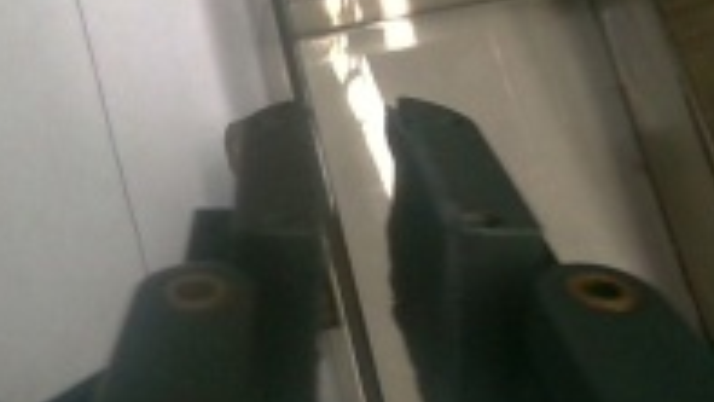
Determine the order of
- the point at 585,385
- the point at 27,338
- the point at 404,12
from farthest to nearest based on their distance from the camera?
1. the point at 404,12
2. the point at 27,338
3. the point at 585,385

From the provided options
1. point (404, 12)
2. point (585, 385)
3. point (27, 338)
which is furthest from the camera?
point (404, 12)

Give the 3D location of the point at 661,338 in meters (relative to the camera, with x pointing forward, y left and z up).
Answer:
(0.069, -0.025, -0.011)

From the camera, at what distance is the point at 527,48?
0.509ft

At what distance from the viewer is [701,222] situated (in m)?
0.154

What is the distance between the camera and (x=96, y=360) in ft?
0.429

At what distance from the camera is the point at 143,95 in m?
0.140

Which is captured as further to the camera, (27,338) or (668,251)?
(668,251)

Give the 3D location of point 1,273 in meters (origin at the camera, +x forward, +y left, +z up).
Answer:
(0.130, 0.060, -0.012)

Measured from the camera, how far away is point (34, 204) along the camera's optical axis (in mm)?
133

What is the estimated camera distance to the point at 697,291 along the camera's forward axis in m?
0.151

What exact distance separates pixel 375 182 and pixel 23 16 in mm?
71

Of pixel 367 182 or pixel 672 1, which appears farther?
pixel 672 1

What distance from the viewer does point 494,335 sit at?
0.080 meters

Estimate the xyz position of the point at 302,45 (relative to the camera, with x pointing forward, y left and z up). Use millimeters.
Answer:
(146, 10, 29)

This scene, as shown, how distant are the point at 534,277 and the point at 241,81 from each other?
81 mm

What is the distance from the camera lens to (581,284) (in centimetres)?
7.6

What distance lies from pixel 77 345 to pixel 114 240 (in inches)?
0.72

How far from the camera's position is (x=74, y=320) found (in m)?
0.131

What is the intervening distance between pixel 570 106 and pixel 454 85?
2.3 cm

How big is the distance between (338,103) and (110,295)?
0.168 ft
